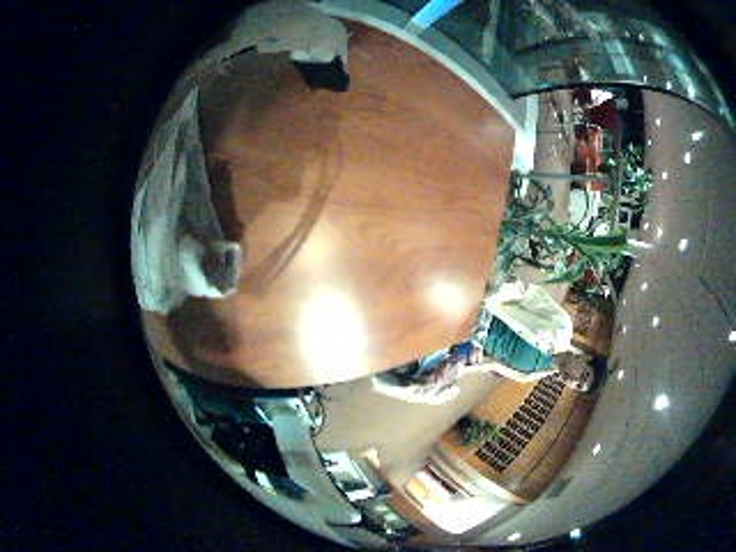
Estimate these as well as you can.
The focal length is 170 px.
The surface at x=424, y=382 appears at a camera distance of 535 mm.
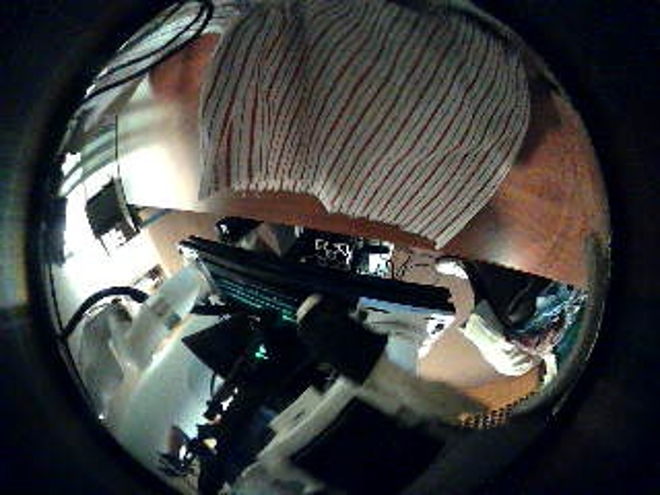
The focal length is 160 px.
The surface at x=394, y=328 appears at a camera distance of 179 mm.
